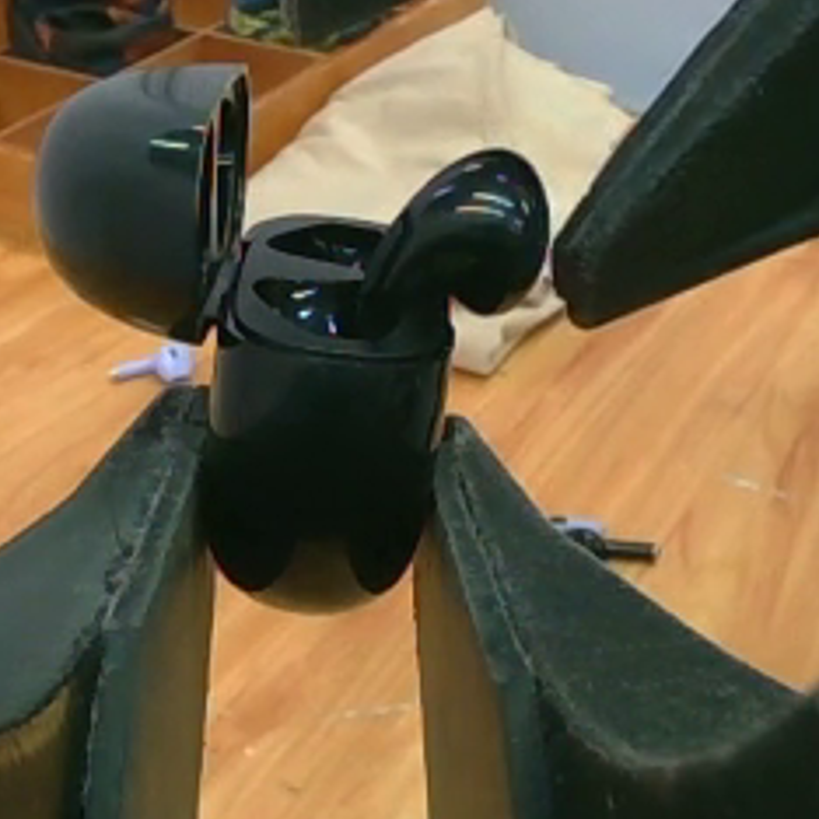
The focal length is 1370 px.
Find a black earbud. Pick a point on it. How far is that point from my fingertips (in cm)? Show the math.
Where the fingertips would meet: pixel (315, 431), depth ≈ 14.9 cm
Black earbud: pixel (467, 239), depth ≈ 11.8 cm
Forward = object depth - fingertip depth = 11.8 - 14.9 = -3.1 cm
Right of the fingertips ≈ 1.3 cm
Down from the fingertips ≈ -2.0 cm
Distance = sqrt(forward^2 + right^2 + down^2) = sqrt((-3.1)^2 + 1.3^2 + (-2.0)^2) = 3.9 cm
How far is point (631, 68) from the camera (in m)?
0.843
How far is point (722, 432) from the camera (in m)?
0.499
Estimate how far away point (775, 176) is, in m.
0.130
